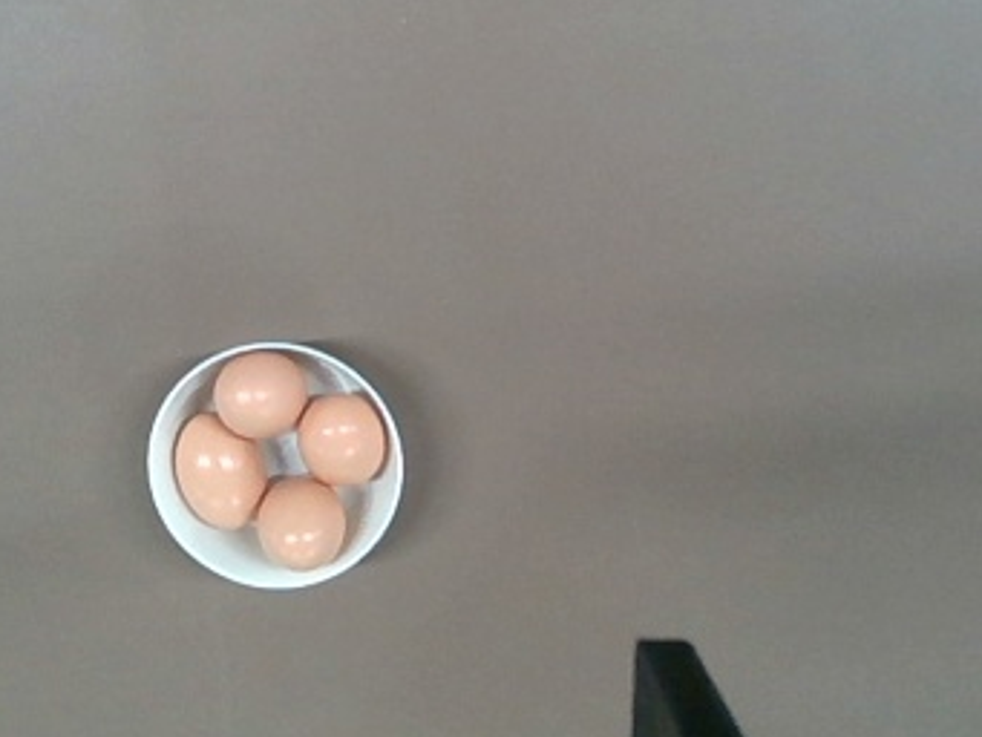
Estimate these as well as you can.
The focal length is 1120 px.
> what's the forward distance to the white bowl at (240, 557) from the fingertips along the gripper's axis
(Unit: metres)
0.358 metres from the fingertips.
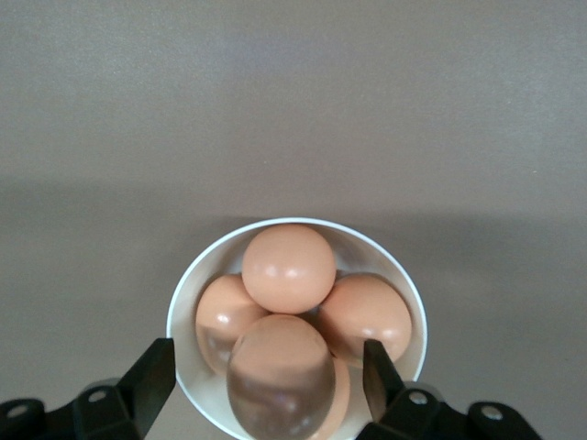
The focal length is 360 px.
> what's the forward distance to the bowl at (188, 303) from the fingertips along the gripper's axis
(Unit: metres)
0.012 metres from the fingertips.
